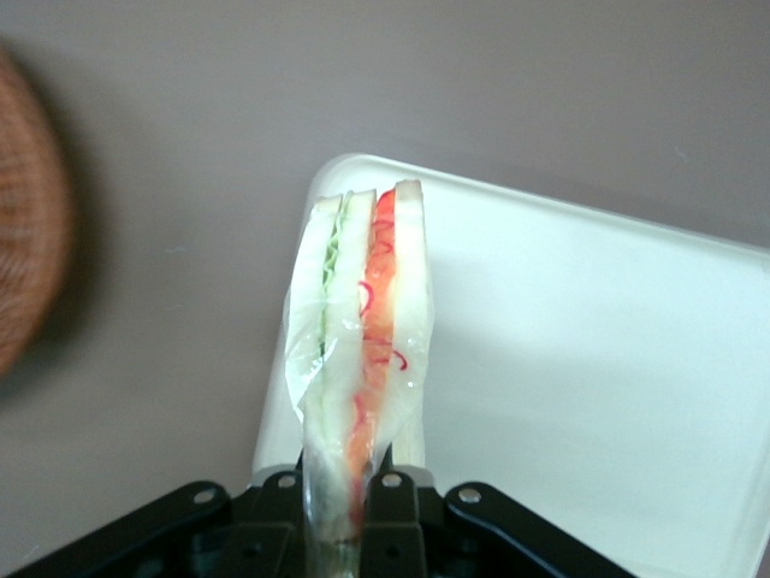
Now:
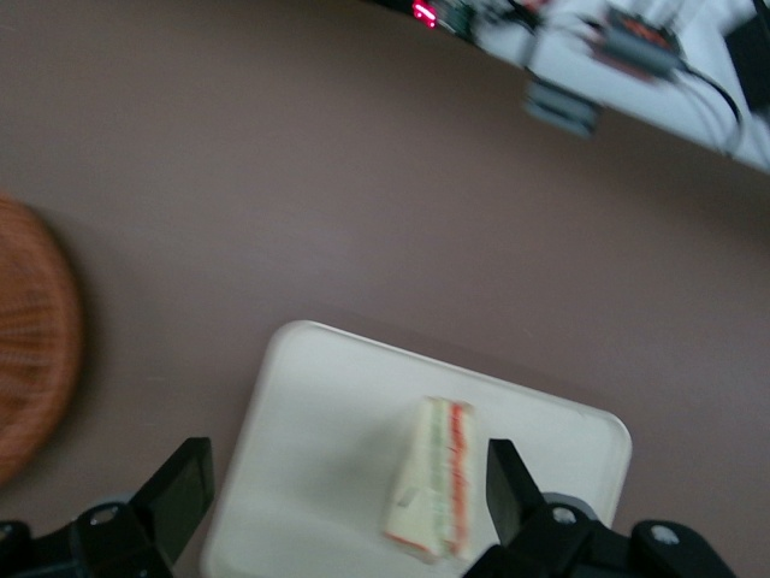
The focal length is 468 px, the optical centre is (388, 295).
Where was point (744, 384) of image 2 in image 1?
out of view
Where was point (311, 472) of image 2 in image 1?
hidden
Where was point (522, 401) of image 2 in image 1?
[675, 258]
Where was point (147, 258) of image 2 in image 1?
[151, 93]
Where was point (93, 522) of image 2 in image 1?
on the gripper
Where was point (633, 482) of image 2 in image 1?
out of view
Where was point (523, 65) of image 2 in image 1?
out of view
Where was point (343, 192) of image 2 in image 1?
out of view
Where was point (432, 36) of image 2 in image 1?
out of view
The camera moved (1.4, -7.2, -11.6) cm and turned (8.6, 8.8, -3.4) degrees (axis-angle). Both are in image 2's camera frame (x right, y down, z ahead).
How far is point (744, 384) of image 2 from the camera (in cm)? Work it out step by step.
Match in image 1: out of view, so can't triangulate
Depth by eye ≈ 50.0 cm
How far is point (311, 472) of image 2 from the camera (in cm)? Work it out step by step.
Match in image 1: hidden, so can't triangulate
Depth by eye ≈ 44.5 cm
